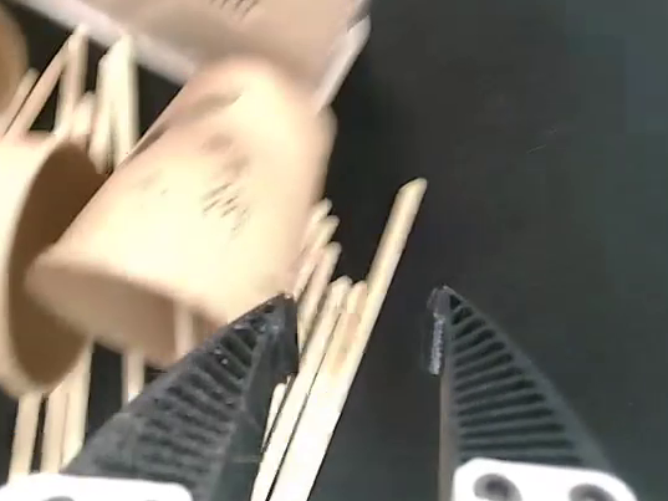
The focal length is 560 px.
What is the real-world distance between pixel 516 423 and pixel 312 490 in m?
0.124

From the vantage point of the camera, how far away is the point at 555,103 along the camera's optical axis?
0.257 meters

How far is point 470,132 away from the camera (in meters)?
0.244

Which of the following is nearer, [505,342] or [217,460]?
[217,460]

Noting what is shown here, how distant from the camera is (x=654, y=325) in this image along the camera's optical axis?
241 mm

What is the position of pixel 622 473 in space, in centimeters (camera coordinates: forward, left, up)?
(22.3, -11.2, -8.7)

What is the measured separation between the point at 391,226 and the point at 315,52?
7.4 centimetres

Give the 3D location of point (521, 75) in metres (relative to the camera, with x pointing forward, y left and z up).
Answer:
(0.256, -0.086, 0.081)

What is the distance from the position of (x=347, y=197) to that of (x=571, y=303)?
0.339 ft

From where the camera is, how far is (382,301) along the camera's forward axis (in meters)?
0.218

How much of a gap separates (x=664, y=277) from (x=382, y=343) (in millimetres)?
133

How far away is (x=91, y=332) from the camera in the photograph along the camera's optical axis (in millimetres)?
185

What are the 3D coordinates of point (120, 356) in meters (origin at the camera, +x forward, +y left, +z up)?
(0.194, 0.072, -0.036)

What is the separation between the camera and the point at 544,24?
26.6cm

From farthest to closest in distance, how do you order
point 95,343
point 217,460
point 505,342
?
point 95,343, point 505,342, point 217,460

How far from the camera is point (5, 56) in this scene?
20.1 cm

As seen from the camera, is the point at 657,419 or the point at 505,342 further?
the point at 657,419

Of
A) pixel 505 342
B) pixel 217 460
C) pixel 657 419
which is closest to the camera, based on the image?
pixel 217 460

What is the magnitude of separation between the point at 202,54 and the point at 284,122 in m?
0.056

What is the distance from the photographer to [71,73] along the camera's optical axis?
0.211m

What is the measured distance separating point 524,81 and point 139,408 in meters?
0.226

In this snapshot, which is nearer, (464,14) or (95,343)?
(95,343)

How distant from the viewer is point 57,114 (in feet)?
0.682
